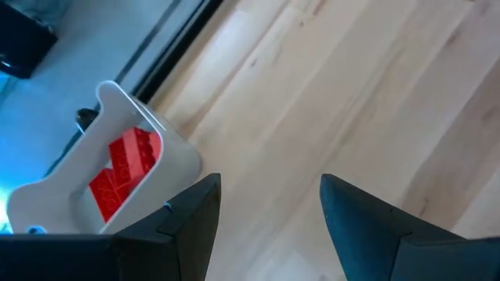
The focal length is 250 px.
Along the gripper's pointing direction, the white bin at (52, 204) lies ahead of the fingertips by 18.1 cm.
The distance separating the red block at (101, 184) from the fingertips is 29.6 cm.
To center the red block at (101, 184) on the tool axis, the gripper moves 20.3 cm left and 10.5 cm down.
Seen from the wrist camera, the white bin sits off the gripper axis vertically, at 13.1 cm down.
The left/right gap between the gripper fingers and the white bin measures 27.0 cm left.
